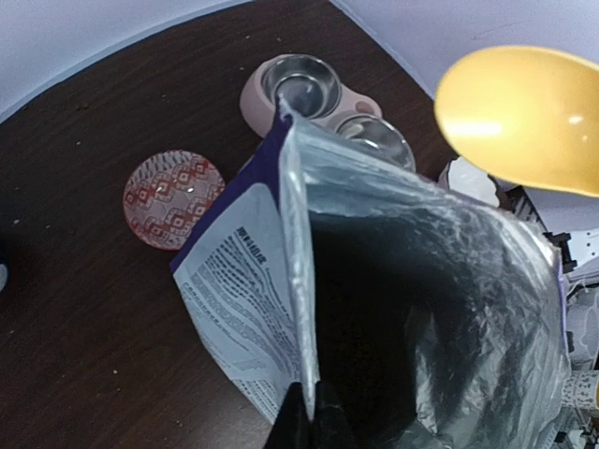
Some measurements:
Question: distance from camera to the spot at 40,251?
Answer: 29.7 centimetres

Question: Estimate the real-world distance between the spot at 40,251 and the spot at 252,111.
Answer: 34.5 centimetres

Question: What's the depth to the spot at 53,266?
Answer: 30.0 centimetres

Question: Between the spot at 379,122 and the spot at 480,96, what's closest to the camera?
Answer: the spot at 480,96

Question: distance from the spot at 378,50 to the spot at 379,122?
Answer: 28.0 centimetres

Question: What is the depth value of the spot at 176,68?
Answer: 42.3 centimetres

